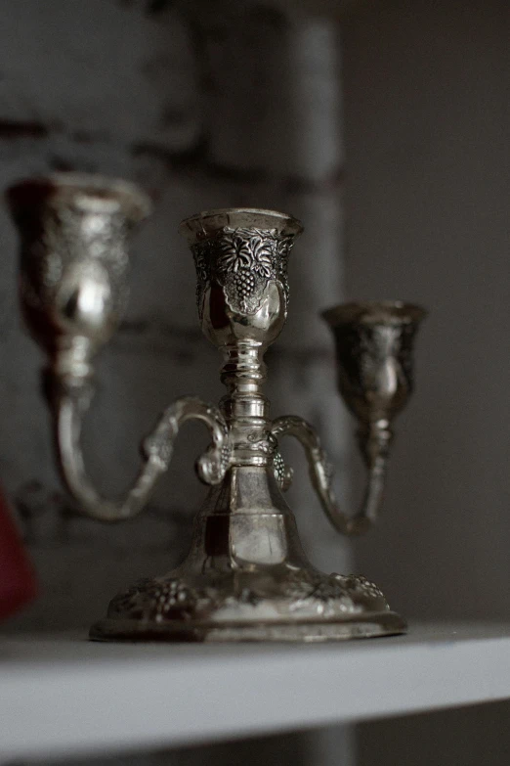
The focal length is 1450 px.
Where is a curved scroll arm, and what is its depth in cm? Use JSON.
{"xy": [150, 452], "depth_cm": 48.7}
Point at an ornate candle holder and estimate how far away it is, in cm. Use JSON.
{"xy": [244, 437], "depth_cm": 51.5}
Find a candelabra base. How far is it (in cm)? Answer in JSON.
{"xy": [248, 581], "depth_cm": 48.2}
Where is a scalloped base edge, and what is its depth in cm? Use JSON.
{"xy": [251, 632], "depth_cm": 46.2}
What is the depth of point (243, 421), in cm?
51.4
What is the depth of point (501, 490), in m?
0.620
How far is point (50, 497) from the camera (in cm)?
65.1
